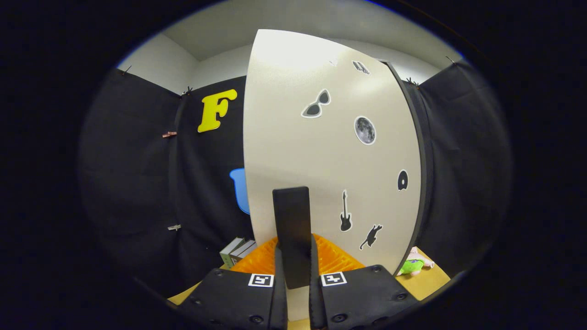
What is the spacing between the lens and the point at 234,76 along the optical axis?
0.821m

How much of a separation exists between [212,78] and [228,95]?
344 millimetres

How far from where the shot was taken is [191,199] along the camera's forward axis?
0.775m

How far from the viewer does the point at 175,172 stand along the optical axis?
2.553 ft

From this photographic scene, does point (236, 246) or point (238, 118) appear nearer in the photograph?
point (236, 246)

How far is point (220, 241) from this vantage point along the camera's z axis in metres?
0.787

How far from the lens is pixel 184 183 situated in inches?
30.63

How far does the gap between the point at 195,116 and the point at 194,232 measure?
90.1 centimetres

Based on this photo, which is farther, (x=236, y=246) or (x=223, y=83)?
(x=223, y=83)

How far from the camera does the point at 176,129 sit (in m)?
0.788

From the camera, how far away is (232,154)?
0.785 m

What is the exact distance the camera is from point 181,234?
0.741 m

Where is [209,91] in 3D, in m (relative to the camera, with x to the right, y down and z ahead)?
(-0.628, -0.649, 0.796)

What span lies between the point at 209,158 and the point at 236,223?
0.465 meters

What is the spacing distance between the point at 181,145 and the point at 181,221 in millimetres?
596

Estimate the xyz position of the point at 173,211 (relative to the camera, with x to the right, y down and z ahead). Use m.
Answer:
(-0.876, 0.326, 0.759)

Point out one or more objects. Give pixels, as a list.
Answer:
- white cabinet door (330, 151)
- wooden table (431, 277)
- small plush toy (414, 264)
